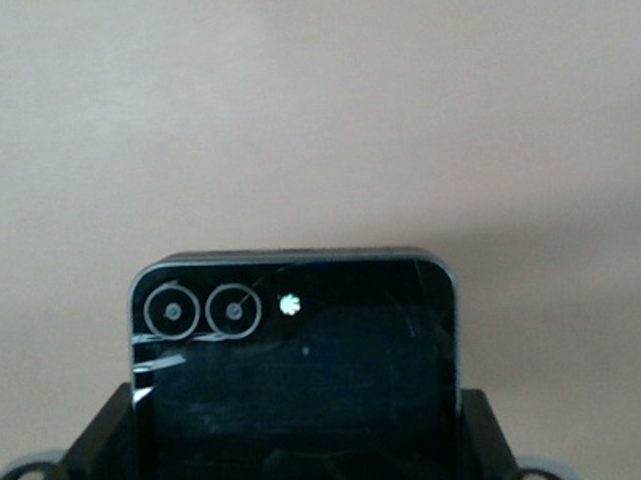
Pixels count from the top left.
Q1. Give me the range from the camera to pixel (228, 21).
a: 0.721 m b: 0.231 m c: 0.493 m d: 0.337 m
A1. d

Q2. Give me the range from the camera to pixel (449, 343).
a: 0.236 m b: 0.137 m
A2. b

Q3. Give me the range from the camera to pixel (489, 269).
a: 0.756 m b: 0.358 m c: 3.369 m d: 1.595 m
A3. b

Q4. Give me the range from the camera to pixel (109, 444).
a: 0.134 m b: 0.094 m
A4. a

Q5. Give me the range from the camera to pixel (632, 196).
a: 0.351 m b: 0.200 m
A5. a

